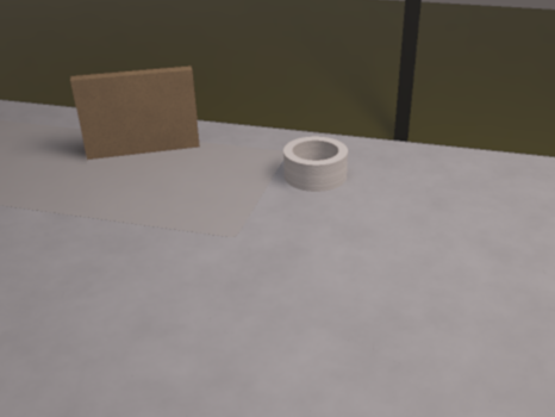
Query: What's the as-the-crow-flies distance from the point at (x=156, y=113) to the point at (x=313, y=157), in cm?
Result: 28.2
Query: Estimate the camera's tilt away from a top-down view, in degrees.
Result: 59
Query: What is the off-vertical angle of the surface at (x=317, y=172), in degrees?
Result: 0
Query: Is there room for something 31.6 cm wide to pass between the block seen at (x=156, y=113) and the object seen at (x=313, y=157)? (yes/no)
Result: No
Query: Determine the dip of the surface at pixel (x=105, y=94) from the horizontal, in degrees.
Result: 90
